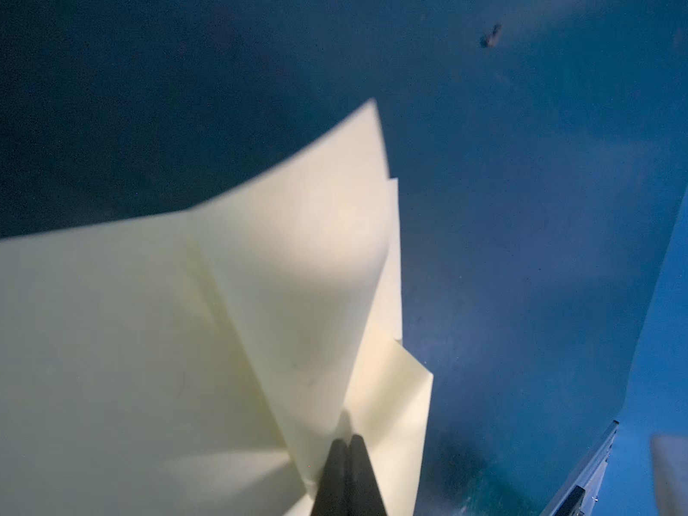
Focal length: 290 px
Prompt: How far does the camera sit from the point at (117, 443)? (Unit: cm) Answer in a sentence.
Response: Along the camera's viewing axis, the point at (117, 443) is 6.2cm out.

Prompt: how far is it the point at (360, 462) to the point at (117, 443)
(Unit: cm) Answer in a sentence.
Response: A straight line from the point at (360, 462) to the point at (117, 443) would be 5.7cm long.

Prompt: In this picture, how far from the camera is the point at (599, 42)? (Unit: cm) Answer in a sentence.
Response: The estimated depth of the point at (599, 42) from the camera is 14.3cm.

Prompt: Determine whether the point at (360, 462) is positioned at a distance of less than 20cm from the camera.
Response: yes

